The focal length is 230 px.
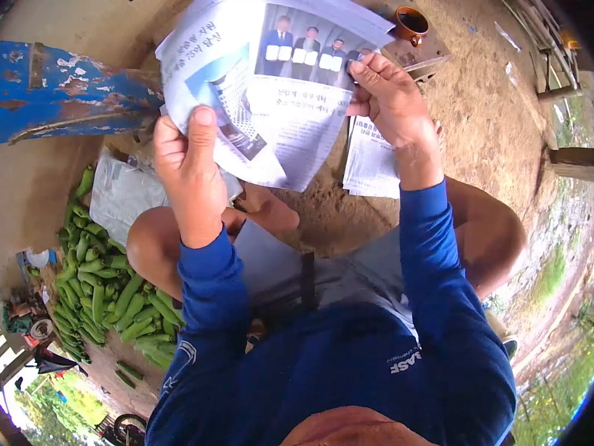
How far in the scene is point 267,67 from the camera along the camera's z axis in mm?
212

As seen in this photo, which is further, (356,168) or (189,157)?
(356,168)

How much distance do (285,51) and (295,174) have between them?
15.8 centimetres

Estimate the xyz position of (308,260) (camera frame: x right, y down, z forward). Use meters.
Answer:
(0.022, 0.071, 0.439)

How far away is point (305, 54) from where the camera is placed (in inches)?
8.12

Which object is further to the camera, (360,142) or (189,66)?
(360,142)

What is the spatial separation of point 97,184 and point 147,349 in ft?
2.726

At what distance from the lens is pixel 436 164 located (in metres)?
0.252

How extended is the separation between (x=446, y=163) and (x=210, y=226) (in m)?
0.791

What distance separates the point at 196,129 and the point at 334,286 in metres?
0.346

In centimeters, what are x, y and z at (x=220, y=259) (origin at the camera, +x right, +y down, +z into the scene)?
(-10.2, 4.9, 29.2)

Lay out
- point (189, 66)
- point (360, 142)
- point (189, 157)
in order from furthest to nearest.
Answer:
point (360, 142) → point (189, 157) → point (189, 66)

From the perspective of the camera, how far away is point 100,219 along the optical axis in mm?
678

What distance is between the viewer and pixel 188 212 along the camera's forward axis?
0.210 meters

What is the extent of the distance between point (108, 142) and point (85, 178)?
0.211m

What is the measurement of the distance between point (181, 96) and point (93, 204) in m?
0.889

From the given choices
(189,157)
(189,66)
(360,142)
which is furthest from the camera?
(360,142)

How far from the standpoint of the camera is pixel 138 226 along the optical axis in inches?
11.85

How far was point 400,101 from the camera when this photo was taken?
215 mm

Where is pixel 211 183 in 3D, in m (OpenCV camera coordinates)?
(-0.081, -0.038, 0.205)

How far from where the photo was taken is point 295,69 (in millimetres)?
220

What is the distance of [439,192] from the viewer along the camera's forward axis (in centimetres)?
27.8

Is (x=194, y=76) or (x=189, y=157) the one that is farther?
(x=189, y=157)
